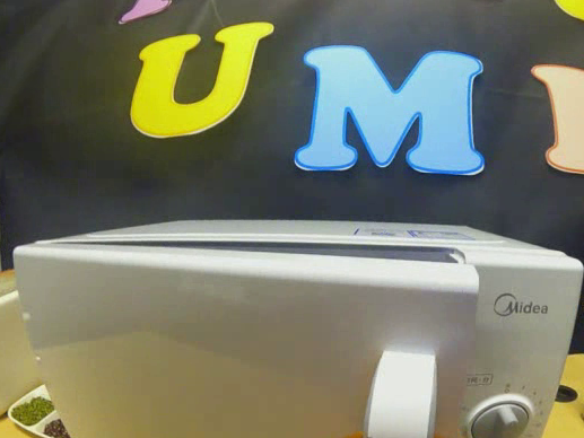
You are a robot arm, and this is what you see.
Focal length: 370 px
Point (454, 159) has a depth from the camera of 605 mm.
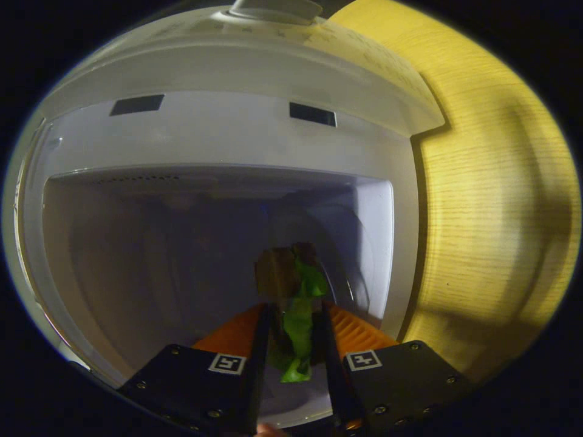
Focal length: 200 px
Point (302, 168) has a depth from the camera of 81 mm.
